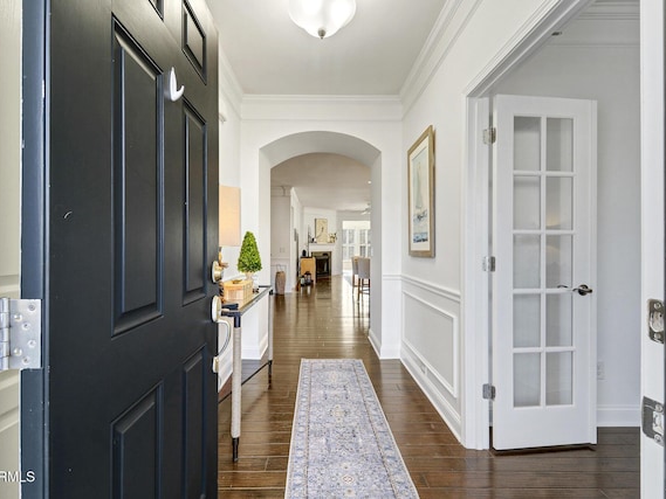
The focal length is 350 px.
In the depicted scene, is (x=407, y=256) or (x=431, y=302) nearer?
(x=431, y=302)

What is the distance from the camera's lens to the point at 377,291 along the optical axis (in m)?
3.90

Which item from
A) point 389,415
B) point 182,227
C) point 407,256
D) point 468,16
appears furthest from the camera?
point 407,256

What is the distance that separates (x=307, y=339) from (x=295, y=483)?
262 centimetres

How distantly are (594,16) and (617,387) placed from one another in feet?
7.80

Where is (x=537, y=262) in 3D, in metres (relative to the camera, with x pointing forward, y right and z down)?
(2.13, 1.21, 0.08)

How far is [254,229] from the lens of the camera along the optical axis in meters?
3.57

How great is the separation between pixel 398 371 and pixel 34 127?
3266mm

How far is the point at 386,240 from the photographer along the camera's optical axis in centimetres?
369

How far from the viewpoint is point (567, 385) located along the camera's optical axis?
6.99 feet

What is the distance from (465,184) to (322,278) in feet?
34.9

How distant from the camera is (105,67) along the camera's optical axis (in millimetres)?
612

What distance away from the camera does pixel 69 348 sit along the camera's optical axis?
52 centimetres

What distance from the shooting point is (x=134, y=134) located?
2.42 ft

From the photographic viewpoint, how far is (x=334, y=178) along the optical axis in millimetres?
7623

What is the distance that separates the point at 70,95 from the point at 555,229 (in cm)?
236

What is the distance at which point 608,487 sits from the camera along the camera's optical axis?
177 centimetres

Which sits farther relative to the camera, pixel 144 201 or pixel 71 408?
pixel 144 201

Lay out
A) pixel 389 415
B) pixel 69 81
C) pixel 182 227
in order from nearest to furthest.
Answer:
pixel 69 81, pixel 182 227, pixel 389 415

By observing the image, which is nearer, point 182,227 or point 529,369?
point 182,227

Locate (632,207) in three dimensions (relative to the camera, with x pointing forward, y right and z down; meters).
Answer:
(2.38, 1.96, -0.28)

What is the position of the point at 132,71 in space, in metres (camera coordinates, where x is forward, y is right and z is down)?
(0.73, -0.43, -0.38)

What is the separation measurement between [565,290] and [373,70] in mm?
2288
